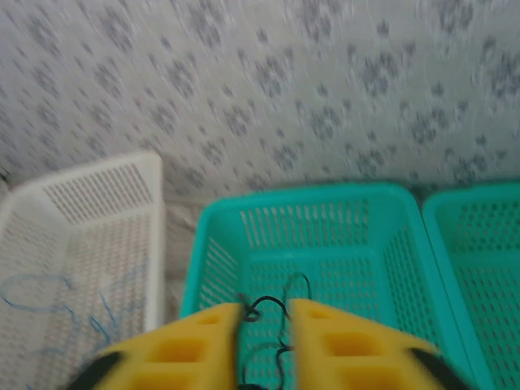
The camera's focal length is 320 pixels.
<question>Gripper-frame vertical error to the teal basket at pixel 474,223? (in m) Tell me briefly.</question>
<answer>The gripper should go 0.117 m down.</answer>
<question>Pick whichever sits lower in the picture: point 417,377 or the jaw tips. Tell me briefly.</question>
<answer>Point 417,377 is lower in the picture.</answer>
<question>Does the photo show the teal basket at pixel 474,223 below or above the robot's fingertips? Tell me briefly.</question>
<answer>In the photo, the teal basket at pixel 474,223 is above the robot's fingertips.</answer>
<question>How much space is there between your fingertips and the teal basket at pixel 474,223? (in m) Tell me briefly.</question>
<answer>It's 0.376 m.</answer>
